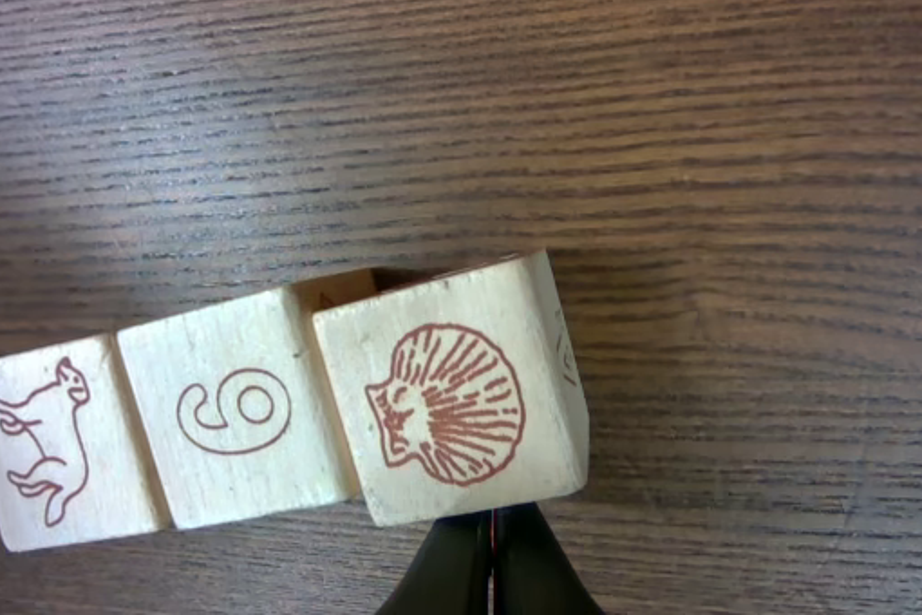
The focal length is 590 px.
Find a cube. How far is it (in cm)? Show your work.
Location: (454, 380)
Endpoints: (429, 283), (488, 507)
Apparent size = sqrt((488 - 429)^2 + (507 - 283)^2) = 232 px
Actual size ≈ 2.9 cm
Depth = focal length * actual size / apparent size = 590 * 2.9 / 232 = 7.4 cm
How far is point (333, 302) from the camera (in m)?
0.084
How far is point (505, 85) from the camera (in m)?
0.097
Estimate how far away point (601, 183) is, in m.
0.096
